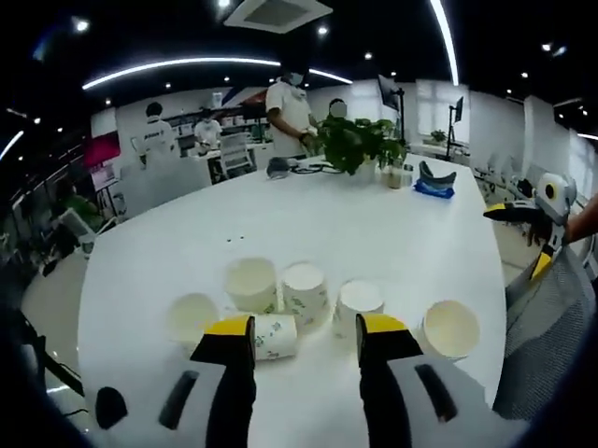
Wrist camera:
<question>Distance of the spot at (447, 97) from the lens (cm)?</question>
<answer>327.9 centimetres</answer>
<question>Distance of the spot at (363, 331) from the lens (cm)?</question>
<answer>8.4 centimetres</answer>
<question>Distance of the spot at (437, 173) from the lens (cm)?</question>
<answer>102.4 centimetres</answer>
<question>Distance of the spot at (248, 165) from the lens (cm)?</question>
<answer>294.8 centimetres</answer>
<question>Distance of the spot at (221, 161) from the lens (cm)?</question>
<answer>261.3 centimetres</answer>
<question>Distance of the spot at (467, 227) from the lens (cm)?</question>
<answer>44.4 centimetres</answer>
